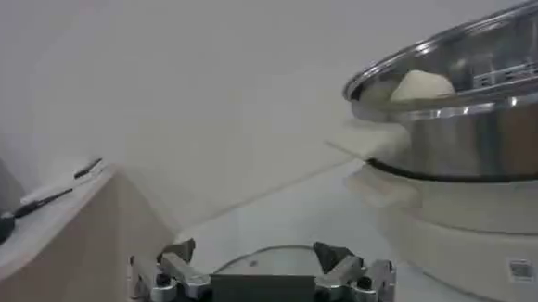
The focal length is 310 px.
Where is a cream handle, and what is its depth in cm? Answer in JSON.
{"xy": [385, 192], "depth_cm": 29.9}
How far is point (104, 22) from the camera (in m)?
0.58
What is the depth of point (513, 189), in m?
0.22
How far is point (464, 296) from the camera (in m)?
0.31
